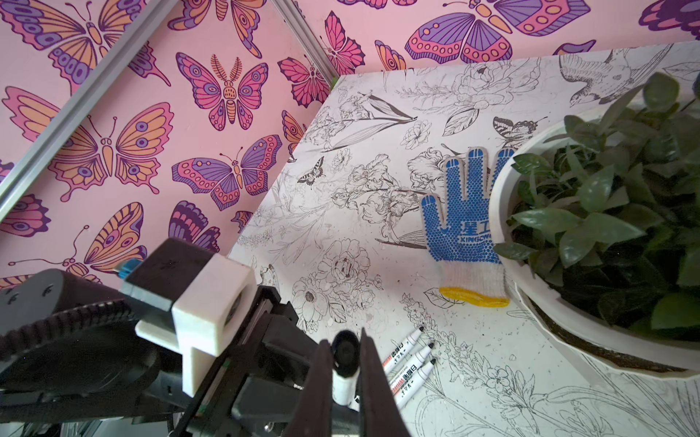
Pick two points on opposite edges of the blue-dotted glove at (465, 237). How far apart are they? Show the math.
Physical span ≈ 21.1 cm
Opposite edges: (463, 300), (468, 153)
Apparent span = √((468 − 463)² + (300 − 153)²) = 147 px
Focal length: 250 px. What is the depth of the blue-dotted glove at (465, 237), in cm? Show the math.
Distance from the camera = focal length × physical span / apparent span = 250 × 21.1 / 147 = 35.9 cm
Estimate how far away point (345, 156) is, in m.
0.568
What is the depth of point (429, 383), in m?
0.295
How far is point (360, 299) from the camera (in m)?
0.391
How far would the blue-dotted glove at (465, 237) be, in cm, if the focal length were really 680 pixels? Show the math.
Distance from the camera = focal length × physical span / apparent span = 680 × 21.1 / 147 = 97.6 cm
